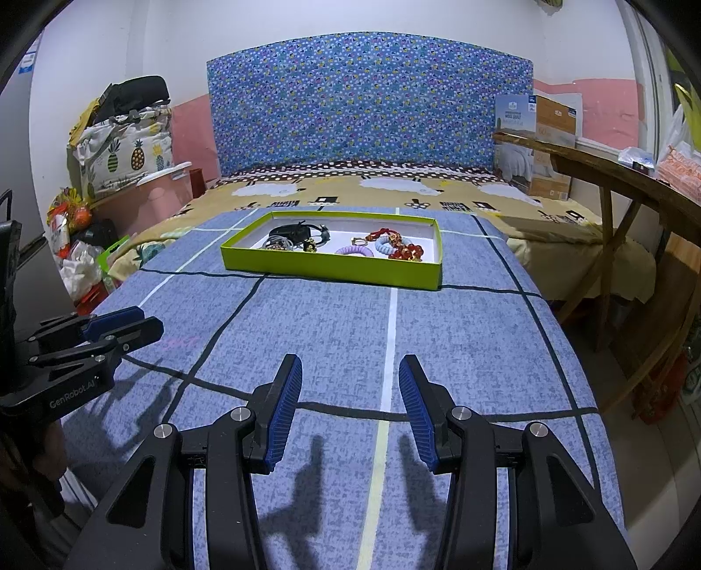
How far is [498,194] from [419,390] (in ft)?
3.89

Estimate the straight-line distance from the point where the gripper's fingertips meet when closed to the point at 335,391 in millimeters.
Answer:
64

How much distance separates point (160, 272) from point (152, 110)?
1031mm

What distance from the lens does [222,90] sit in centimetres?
113.9

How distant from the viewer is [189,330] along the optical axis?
240mm

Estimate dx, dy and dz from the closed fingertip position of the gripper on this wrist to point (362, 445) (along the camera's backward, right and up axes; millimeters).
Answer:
(-18, 7, -56)

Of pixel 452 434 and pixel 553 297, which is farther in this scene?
pixel 553 297

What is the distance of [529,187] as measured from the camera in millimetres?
995

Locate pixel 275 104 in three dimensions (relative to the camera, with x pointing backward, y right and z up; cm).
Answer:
(-121.2, -41.6, 107.6)

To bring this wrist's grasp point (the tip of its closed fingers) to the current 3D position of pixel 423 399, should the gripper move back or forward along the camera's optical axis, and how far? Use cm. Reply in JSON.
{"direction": "back", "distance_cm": 4.5}

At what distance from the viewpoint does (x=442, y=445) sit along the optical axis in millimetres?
65

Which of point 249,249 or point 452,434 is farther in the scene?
point 249,249

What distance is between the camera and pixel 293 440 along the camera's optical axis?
0.490ft

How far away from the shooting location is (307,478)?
0.13 meters

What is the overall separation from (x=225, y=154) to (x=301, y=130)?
0.50m

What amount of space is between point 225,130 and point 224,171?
27.4cm

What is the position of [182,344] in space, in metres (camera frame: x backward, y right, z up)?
(-0.221, -0.160, -0.049)

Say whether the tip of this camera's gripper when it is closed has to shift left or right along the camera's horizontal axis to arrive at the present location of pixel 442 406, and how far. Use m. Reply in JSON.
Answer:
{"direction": "right", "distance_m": 0.030}

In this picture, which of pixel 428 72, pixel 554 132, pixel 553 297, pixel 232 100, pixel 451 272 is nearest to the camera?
pixel 451 272

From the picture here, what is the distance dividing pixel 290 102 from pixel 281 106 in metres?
0.06

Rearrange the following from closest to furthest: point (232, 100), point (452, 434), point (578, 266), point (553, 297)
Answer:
point (452, 434) < point (578, 266) < point (553, 297) < point (232, 100)

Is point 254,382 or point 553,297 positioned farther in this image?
point 553,297

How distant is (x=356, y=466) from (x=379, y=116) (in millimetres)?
1547

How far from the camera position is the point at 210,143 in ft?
4.34

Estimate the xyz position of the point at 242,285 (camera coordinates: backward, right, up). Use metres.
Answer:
(-0.307, -0.128, 0.011)

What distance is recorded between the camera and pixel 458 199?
0.86 metres

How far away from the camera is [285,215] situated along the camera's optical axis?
1.451 ft
